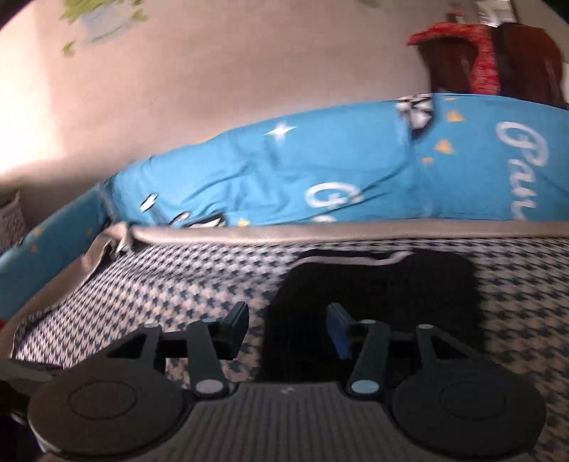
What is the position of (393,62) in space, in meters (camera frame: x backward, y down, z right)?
(-1.042, -0.951, 0.547)

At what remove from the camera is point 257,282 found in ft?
1.05

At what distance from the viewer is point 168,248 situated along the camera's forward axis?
1.584 feet

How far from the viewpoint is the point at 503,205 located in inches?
10.67

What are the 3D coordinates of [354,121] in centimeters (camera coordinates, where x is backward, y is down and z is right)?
(-33.1, -17.3, 9.3)

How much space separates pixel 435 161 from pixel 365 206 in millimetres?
119

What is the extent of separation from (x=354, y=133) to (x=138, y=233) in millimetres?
487

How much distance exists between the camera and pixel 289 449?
0.124 ft

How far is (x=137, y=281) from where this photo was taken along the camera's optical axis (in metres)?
0.39

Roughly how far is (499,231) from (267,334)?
1.018 feet

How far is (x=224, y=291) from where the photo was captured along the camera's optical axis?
12.55 inches

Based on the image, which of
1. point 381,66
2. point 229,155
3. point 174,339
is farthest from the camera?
point 381,66

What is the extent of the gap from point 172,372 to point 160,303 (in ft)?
0.42

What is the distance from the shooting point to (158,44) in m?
0.62

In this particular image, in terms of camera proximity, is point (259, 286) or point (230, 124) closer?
point (259, 286)

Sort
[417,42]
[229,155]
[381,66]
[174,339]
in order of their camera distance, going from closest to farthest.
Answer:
[174,339], [229,155], [417,42], [381,66]

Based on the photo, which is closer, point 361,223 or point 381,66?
point 361,223

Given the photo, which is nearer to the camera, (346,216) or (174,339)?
(174,339)

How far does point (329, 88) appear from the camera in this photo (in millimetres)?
970

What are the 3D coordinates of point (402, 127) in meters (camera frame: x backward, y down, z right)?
(-0.303, -0.158, 0.153)

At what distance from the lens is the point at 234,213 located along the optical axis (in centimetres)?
44.3

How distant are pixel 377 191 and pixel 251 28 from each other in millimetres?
877

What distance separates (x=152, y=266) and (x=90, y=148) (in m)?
0.58
